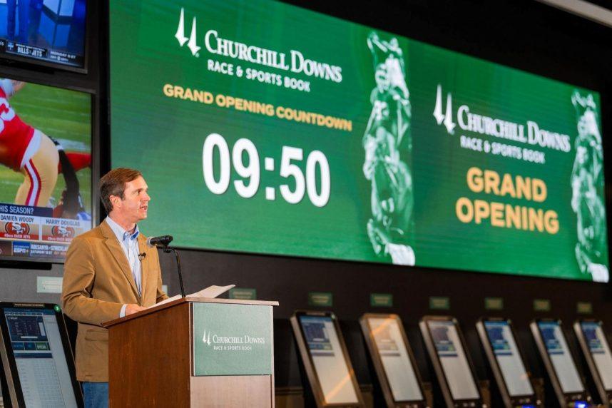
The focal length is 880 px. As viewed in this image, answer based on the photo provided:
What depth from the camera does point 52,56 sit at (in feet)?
15.6

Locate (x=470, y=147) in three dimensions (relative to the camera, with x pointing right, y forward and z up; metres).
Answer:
(1.31, 6.97, 0.45)

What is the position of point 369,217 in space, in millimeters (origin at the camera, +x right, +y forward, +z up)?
(439, 6102, -92)

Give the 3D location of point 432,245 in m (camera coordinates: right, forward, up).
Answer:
(0.94, 6.48, -0.31)

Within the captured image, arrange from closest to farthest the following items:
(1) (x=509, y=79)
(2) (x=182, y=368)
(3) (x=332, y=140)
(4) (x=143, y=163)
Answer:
1. (2) (x=182, y=368)
2. (4) (x=143, y=163)
3. (3) (x=332, y=140)
4. (1) (x=509, y=79)

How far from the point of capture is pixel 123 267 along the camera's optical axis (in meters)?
3.78

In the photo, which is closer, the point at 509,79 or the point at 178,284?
the point at 178,284

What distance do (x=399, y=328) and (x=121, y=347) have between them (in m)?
3.18

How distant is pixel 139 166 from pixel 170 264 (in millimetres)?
651

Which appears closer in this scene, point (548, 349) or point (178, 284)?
point (178, 284)

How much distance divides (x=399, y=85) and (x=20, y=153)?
3.01 meters

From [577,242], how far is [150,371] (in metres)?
5.28

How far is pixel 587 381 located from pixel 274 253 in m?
3.31

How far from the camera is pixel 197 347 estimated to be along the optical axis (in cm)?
294

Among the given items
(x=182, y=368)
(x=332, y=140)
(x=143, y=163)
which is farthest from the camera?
(x=332, y=140)

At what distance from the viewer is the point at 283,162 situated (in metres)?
5.74

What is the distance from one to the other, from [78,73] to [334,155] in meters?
1.90

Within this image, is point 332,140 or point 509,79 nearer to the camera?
point 332,140

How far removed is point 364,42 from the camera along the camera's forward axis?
21.0 feet

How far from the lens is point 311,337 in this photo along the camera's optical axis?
5.64m

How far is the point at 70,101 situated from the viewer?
15.7ft

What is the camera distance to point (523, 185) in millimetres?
7281

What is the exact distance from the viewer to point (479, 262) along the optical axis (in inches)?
267
